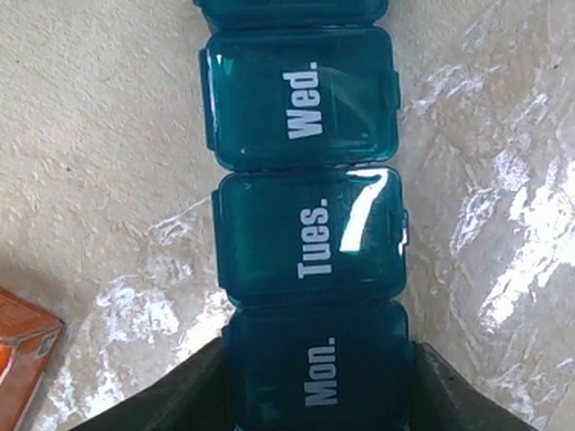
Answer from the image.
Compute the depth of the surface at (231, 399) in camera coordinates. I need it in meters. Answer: Estimated at 0.132 meters.
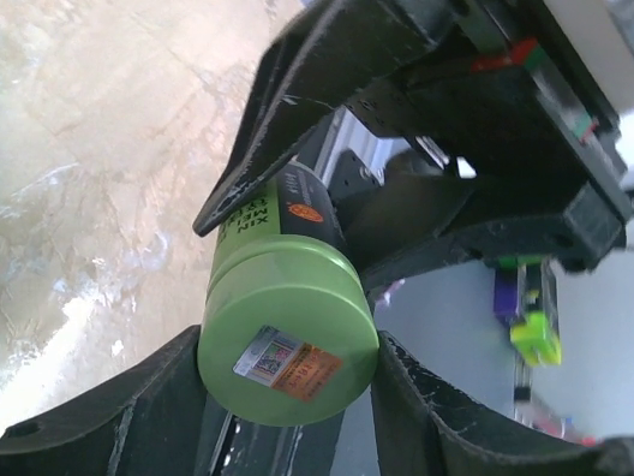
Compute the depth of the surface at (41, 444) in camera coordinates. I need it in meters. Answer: Estimated at 0.059 meters.
